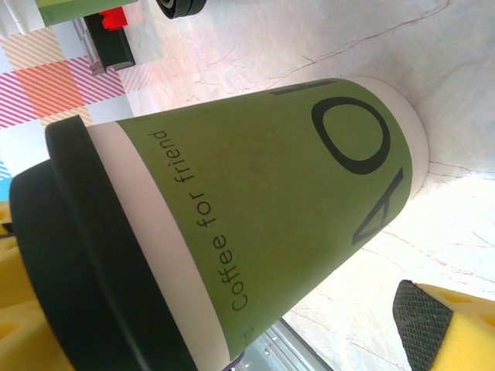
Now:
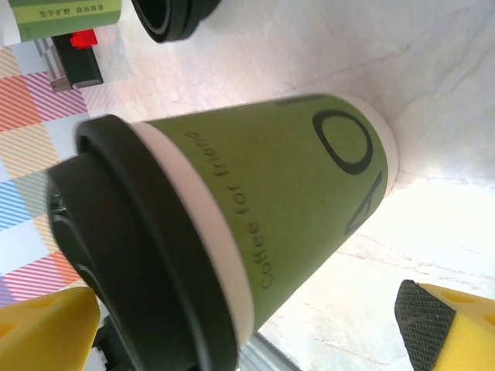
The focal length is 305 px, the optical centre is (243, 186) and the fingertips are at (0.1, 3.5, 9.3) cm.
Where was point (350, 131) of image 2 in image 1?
[360, 122]
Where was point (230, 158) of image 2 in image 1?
[199, 160]
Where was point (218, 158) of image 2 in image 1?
[183, 160]
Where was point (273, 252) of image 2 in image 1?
[246, 269]
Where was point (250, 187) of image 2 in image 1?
[218, 194]
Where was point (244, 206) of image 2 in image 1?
[208, 217]
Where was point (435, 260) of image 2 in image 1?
[476, 269]
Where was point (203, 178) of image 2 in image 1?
[160, 185]
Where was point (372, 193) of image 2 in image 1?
[389, 195]
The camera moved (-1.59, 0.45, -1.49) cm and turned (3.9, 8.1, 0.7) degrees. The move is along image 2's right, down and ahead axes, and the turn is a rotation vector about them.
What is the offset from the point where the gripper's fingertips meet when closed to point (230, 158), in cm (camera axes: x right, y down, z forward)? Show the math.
Same point in image 1: (199, 160)
Lens distortion: small
Without the rotation = (199, 160) rotated by (-3.9, -8.1, -0.7) degrees = (154, 181)
Disparity in x = 154 − 230 = -76 px
Pixels from centre = 154 − 243 = -89 px
Depth = (focal length × move right − pixels from centre × move ahead) ÷ disparity = (305 × (-1.59) − (-89) × (-1.49)) ÷ (-76) = (-484.95 − 132.61) ÷ (-76) = -617.56 ÷ (-76) = 8.1 cm
Right of the camera = (x − centre x) × depth ÷ focal length = (230 − 243) × 8.1 ÷ 305 = -0.3 cm
Down from the camera = (y − centre y) × depth ÷ focal length = (158 − 186) × 8.1 ÷ 305 = -0.7 cm
From the fingertips = (right, down, depth) − fingertips = (-0.3, -0.7, 8.1) − (0.1, 3.5, 9.3) = (-0.4, -4.2, -1.2) cm
Between the fingers? no
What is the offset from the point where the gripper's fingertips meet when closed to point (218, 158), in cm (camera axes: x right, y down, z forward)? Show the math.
Same point in image 1: (183, 160)
Lens distortion: small
Without the rotation = (183, 160) rotated by (-3.9, -8.1, -0.7) degrees = (137, 181)
Disparity in x = 137 − 218 = -81 px
Pixels from centre = 137 − 243 = -106 px
Depth = (focal length × move right − pixels from centre × move ahead) ÷ disparity = (305 × (-1.59) − (-106) × (-1.49)) ÷ (-81) = (-484.95 − 157.94) ÷ (-81) = -642.89 ÷ (-81) = 7.9 cm
Right of the camera = (x − centre x) × depth ÷ focal length = (218 − 243) × 7.9 ÷ 305 = -0.6 cm
Down from the camera = (y − centre y) × depth ÷ focal length = (158 − 186) × 7.9 ÷ 305 = -0.7 cm
From the fingertips = (right, down, depth) − fingertips = (-0.6, -0.7, 7.9) − (0.1, 3.5, 9.3) = (-0.7, -4.2, -1.4) cm
Between the fingers? no
